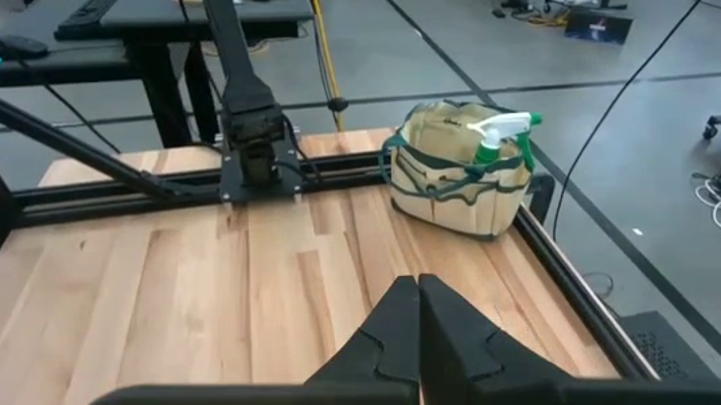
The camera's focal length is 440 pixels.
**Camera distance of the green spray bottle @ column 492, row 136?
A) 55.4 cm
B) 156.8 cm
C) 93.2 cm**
A) 55.4 cm

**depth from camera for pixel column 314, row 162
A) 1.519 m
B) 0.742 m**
B) 0.742 m

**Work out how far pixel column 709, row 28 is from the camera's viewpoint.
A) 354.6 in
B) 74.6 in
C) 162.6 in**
C) 162.6 in

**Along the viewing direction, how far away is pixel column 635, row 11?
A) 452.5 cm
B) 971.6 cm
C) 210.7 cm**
A) 452.5 cm

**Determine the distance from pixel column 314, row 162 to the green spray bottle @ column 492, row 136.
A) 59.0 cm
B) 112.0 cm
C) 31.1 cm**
C) 31.1 cm

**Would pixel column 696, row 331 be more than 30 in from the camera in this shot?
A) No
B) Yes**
B) Yes

